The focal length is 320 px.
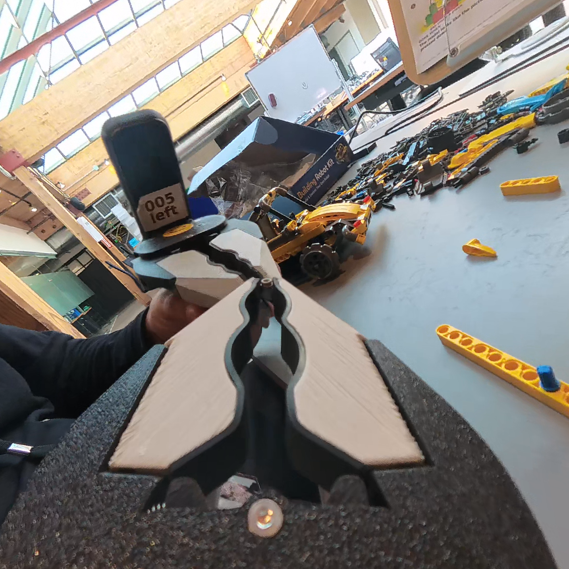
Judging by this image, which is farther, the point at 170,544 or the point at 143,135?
the point at 143,135

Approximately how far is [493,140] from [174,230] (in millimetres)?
327

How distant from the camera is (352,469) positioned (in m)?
0.061

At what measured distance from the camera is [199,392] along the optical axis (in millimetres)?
76

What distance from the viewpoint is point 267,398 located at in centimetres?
23.2

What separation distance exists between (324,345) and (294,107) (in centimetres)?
372.4

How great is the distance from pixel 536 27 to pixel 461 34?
29.4 cm

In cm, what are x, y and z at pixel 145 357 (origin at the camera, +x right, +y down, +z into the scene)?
(-4.0, 2.1, 8.7)

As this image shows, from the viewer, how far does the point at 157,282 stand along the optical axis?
194 mm

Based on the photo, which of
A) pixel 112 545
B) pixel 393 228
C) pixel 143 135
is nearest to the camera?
pixel 112 545

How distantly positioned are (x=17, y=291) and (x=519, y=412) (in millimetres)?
1223

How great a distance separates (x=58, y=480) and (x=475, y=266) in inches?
9.15

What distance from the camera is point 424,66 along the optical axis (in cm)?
57.9

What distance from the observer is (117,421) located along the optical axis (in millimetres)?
67

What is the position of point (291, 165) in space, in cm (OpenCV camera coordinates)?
(1.0, -25.5, 73.3)

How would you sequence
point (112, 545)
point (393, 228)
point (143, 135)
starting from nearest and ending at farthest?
point (112, 545) < point (143, 135) < point (393, 228)

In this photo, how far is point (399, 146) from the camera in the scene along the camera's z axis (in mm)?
560

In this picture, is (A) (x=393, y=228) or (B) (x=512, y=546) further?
(A) (x=393, y=228)

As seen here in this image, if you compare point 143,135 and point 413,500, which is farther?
point 143,135

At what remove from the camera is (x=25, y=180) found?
4.694 meters

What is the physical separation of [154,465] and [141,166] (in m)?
0.224

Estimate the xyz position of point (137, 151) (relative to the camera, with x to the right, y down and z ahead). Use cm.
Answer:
(-10.3, -9.0, 22.5)

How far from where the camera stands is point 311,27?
3384 mm
